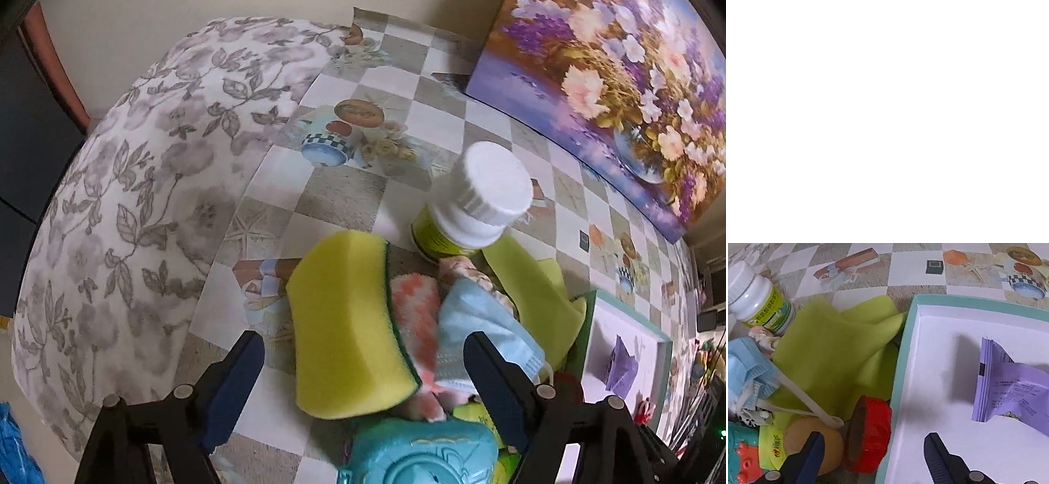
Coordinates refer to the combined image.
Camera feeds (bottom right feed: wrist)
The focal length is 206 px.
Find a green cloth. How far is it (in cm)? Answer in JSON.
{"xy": [835, 353], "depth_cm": 15.8}
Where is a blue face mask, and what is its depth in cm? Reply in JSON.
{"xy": [735, 373], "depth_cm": 14.1}
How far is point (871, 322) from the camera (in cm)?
20.5
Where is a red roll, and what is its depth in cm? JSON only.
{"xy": [872, 430], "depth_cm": 12.8}
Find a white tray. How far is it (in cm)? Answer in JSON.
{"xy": [902, 359], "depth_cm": 15.3}
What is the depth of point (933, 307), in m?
0.172
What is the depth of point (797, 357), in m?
0.168
